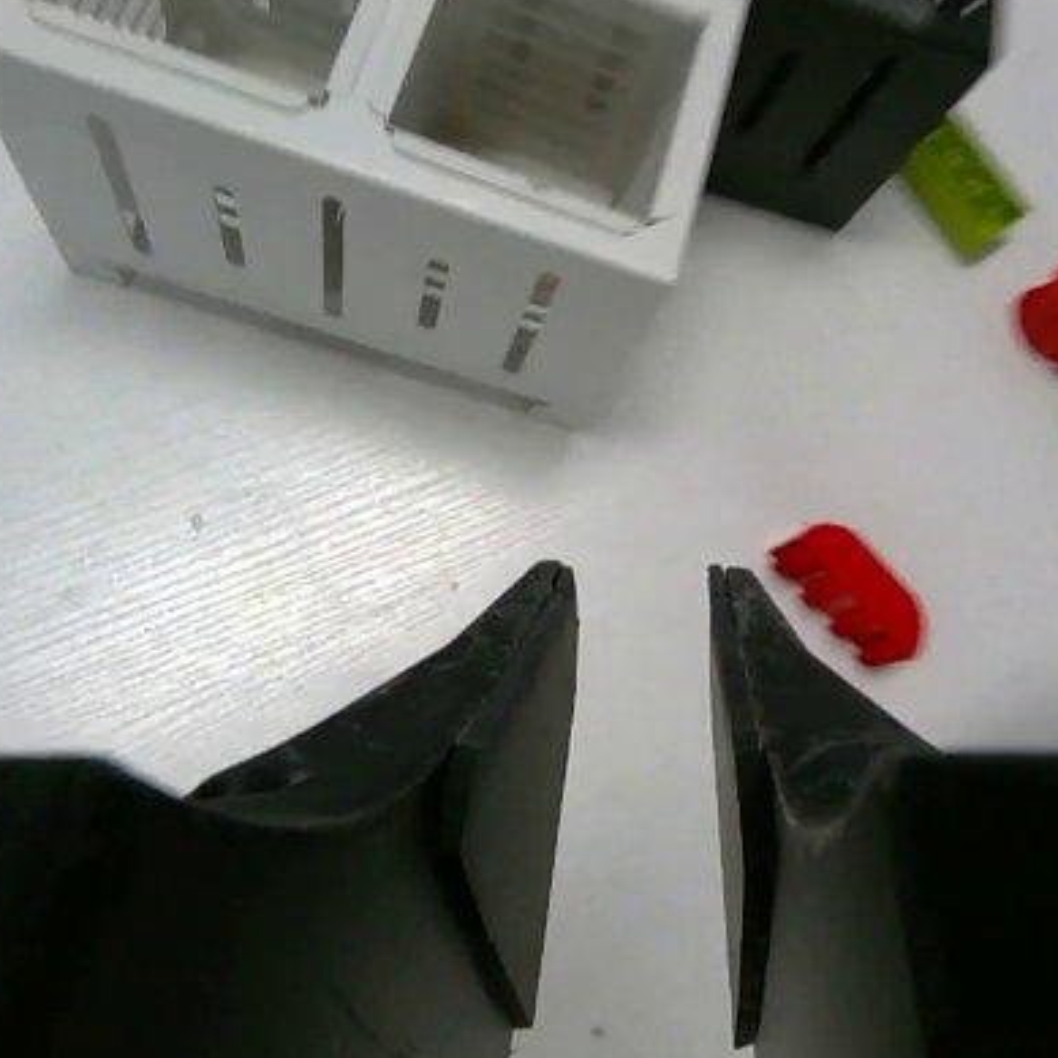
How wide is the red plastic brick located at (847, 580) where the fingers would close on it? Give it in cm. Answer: 2.9
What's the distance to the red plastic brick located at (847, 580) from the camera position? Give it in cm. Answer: 39.4
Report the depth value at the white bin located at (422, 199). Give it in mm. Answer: 280
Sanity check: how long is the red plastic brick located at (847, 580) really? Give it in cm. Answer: 6.0
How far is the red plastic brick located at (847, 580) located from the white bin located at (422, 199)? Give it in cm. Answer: 20.5
